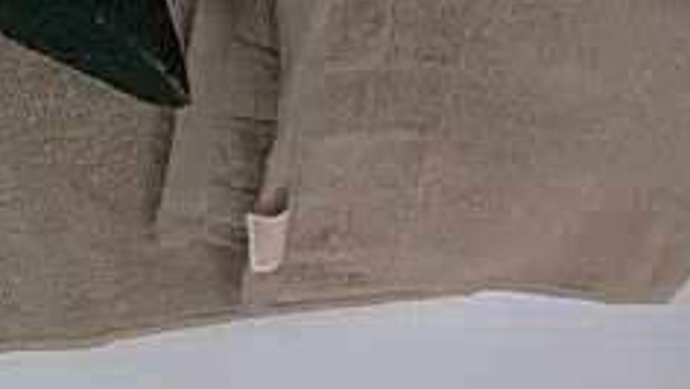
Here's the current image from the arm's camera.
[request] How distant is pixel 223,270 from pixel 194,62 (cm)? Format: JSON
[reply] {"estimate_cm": 10}
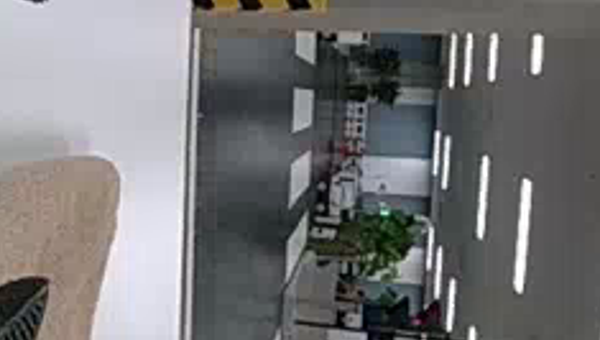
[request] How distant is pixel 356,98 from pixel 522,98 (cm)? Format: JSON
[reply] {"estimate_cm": 344}
